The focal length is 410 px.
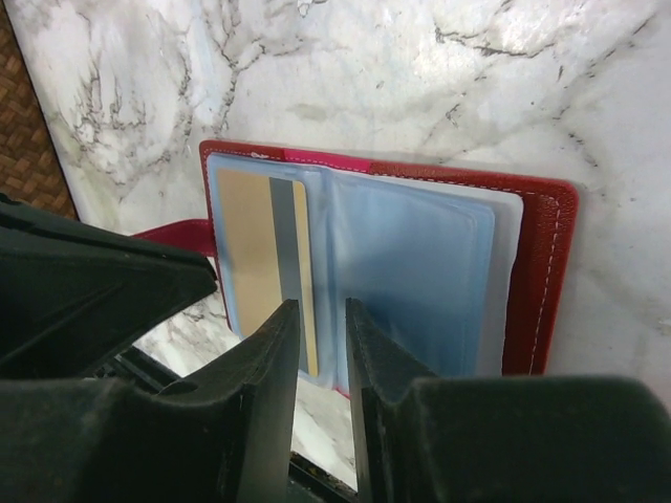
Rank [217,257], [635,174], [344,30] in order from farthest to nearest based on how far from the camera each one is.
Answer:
[217,257] > [344,30] > [635,174]

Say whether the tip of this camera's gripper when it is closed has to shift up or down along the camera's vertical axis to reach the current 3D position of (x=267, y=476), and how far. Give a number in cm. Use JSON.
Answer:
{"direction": "down", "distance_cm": 2.6}

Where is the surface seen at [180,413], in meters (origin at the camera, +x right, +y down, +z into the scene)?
(-0.016, 0.016, 0.042)

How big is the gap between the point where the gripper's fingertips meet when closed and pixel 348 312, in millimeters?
23

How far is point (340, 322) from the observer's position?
0.520 feet

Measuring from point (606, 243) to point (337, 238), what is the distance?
8.0cm

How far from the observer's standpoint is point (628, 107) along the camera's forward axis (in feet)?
0.28

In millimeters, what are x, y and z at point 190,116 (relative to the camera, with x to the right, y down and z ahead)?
(-71, -65, 196)

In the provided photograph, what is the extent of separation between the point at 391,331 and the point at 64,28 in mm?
283

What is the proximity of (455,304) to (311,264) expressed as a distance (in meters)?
0.06

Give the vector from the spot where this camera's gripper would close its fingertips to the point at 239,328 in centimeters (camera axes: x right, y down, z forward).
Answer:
(-4.5, 1.9, 6.3)

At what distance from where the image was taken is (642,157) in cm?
8.6

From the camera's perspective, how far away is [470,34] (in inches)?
3.96

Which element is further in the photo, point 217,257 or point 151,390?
point 151,390

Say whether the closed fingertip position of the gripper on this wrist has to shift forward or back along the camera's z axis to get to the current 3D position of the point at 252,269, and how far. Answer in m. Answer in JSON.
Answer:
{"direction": "forward", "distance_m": 0.035}

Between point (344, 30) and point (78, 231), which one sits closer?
point (344, 30)

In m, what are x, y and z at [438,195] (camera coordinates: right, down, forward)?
(0.028, -0.016, 0.113)

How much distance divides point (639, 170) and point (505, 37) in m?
0.04

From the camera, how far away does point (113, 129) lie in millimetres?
259

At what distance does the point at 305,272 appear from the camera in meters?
0.16

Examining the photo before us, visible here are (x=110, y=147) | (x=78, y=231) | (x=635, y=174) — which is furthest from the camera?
(x=110, y=147)

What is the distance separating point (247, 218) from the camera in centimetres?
17.3

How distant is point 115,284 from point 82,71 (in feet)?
0.60

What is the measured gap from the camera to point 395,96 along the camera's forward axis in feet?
0.39

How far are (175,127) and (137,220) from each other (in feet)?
0.33

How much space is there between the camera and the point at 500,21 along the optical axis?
9.5cm

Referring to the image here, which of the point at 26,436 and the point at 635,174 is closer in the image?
the point at 26,436
